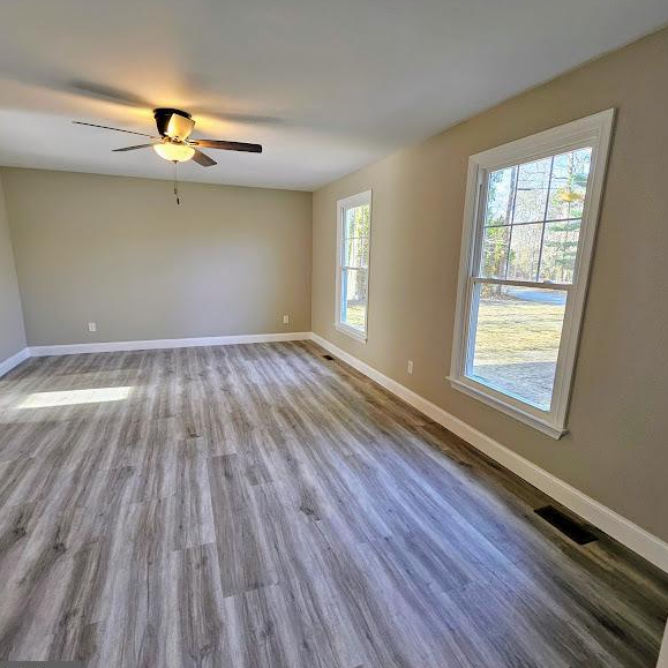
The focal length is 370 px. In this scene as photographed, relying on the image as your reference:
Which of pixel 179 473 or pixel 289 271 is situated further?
pixel 289 271

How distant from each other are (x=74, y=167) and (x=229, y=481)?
14.6ft

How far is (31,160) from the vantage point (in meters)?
4.18

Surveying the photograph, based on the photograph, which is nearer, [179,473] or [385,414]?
[179,473]

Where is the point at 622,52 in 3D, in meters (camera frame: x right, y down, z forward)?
(1.39, -1.36, 1.83)

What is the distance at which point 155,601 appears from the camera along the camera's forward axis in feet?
4.96

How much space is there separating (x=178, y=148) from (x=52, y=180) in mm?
3196

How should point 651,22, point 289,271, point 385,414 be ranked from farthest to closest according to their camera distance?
point 289,271 > point 385,414 > point 651,22

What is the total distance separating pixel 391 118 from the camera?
2.78 meters

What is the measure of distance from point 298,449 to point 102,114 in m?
2.89

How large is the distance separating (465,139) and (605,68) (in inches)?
39.3

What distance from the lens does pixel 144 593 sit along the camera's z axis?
155cm

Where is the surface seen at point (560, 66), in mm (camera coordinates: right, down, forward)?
(1205, -1429, 2015)

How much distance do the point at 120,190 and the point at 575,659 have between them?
6096 mm

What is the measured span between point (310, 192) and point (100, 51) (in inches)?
164

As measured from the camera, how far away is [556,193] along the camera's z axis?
2219 millimetres

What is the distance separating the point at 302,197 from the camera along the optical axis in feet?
19.3

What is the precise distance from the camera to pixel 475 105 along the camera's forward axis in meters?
2.54

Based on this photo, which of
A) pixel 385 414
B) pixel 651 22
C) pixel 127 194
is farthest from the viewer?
pixel 127 194

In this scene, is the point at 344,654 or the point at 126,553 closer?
the point at 344,654

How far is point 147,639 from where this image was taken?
4.45ft

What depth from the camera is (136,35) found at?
5.77 ft

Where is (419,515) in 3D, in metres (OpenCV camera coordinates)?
(0.48, 1.02, 2.10)
